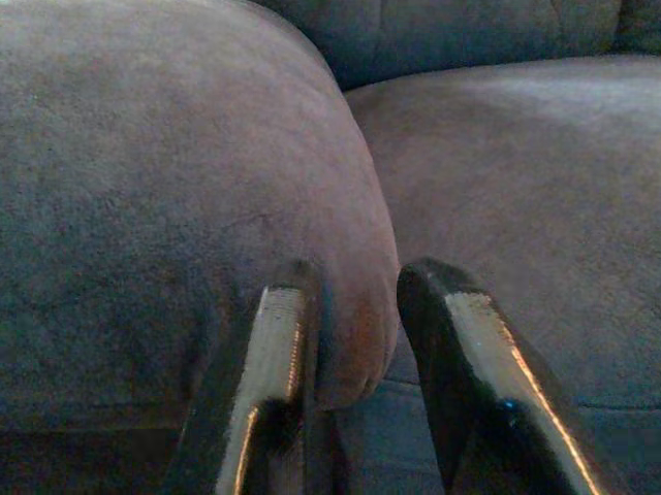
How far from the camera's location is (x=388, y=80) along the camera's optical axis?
539mm

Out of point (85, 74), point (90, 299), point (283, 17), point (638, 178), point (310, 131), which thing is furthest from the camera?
point (283, 17)

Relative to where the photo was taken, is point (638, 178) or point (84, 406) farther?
point (638, 178)

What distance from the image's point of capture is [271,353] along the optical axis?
64 mm

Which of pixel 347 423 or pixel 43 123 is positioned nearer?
pixel 43 123

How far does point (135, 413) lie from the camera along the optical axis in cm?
12.7

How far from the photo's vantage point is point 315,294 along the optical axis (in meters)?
0.086

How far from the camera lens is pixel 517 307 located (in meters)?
0.216

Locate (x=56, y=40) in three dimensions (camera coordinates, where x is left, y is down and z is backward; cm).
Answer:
(10.6, -7.9, -15.8)

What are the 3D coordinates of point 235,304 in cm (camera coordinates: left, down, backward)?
(2.7, 1.6, -11.6)

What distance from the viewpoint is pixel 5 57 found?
0.457 feet

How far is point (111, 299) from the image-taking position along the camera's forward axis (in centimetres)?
11.1

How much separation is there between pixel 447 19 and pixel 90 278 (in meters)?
0.599

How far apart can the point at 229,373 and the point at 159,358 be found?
65 millimetres

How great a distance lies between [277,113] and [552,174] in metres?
0.204

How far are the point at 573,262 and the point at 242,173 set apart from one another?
0.632ft

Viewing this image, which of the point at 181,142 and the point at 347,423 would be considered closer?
the point at 181,142

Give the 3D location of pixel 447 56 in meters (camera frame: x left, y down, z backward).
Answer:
(-0.160, -0.269, -0.581)

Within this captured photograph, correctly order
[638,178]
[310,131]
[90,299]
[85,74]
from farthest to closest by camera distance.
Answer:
[638,178], [310,131], [85,74], [90,299]

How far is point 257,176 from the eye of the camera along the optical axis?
0.135m

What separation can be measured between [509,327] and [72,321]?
107 millimetres

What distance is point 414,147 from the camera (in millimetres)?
342
